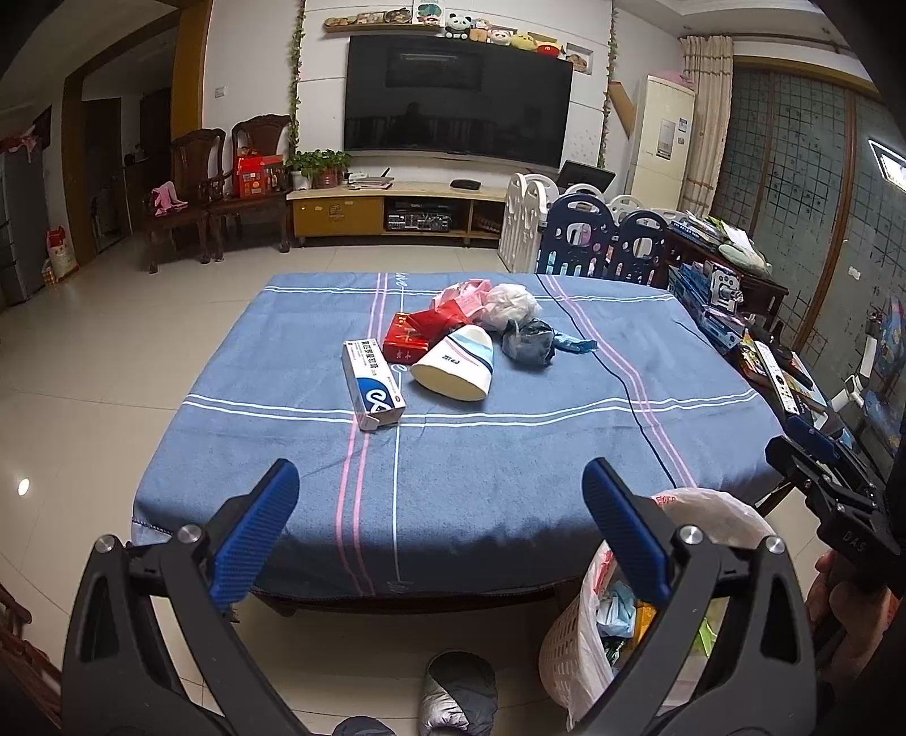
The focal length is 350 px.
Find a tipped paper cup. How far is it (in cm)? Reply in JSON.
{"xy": [456, 366], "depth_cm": 38.6}
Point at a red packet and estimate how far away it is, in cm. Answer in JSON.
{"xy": [404, 343], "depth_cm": 43.8}
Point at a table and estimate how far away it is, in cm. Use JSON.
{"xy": [453, 482], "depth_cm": 30.2}
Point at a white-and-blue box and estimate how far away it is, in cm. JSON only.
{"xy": [372, 384], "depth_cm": 37.1}
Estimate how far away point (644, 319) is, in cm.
58.2
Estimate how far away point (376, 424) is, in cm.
34.2
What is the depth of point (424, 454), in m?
0.326
